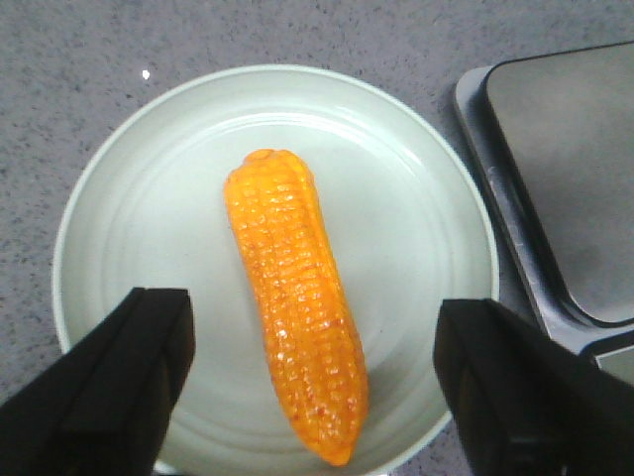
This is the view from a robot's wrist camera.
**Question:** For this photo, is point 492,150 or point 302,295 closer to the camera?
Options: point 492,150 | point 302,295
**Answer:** point 302,295

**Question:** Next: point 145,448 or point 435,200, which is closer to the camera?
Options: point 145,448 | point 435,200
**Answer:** point 145,448

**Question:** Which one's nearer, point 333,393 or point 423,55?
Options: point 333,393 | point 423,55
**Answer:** point 333,393

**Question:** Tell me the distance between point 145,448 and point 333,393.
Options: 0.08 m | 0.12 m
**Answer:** 0.12 m

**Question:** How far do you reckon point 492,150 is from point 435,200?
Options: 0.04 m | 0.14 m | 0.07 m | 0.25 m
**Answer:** 0.04 m

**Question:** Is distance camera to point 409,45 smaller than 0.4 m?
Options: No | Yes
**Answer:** Yes

